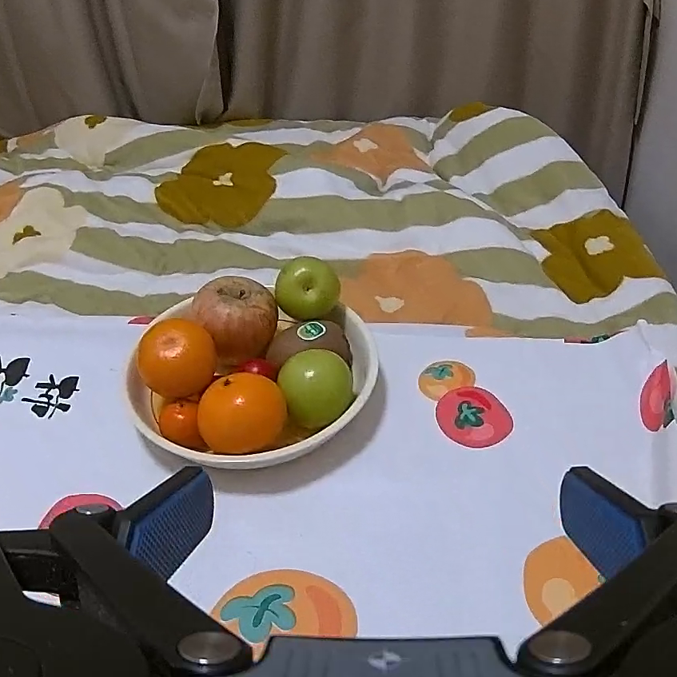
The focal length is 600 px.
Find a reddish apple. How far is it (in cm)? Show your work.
Pixel: (236, 316)
Endpoints: (209, 281), (265, 349)
Span in the image = sqrt((265 - 209)^2 + (349 - 281)^2) = 88 px
True span ≈ 7.0 cm
Depth = focal length * true span / span in the image = 600 * 7.0 / 88 = 47.7 cm
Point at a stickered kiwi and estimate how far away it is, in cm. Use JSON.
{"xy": [312, 344], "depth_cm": 44.6}
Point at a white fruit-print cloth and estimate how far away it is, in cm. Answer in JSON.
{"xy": [438, 506], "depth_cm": 38.8}
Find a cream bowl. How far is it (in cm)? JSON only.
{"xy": [254, 462], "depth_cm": 37.4}
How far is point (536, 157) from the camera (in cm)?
110.0
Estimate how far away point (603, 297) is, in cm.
84.6
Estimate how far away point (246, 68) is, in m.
1.283
